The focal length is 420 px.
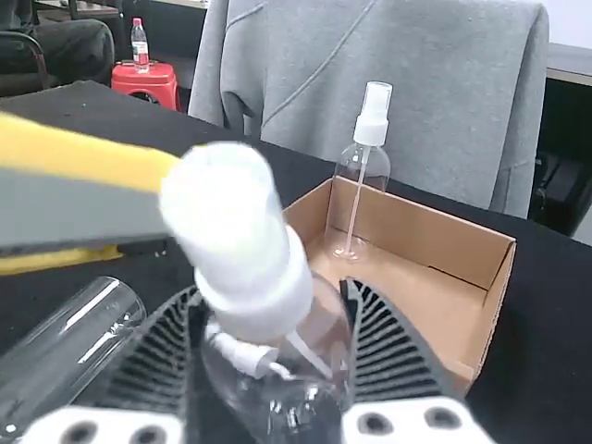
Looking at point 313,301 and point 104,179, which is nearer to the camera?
point 104,179

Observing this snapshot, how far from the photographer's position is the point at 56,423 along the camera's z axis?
7.6 centimetres

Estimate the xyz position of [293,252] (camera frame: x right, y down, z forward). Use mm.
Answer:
(1, 8, 94)

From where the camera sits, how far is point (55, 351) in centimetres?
21.8

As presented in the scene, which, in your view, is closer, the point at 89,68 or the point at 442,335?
the point at 442,335

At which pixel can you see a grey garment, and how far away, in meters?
(370, 65), 0.564 meters

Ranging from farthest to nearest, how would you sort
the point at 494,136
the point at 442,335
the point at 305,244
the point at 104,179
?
the point at 494,136, the point at 305,244, the point at 442,335, the point at 104,179

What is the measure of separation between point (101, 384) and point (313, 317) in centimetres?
4.9

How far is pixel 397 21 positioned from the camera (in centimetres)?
53.7

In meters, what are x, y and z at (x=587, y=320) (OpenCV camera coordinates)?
(0.218, 0.075, 0.306)

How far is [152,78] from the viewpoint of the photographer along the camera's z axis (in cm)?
168.8

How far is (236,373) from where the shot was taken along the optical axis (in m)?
0.104

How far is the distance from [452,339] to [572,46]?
1.500 metres

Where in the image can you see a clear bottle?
[277,388]

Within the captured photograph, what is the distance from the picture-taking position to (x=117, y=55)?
195.3cm

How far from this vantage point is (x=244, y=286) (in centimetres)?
8.5

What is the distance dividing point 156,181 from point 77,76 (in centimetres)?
194.2

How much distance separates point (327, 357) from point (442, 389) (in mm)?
29

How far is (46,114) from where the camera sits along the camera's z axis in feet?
1.790
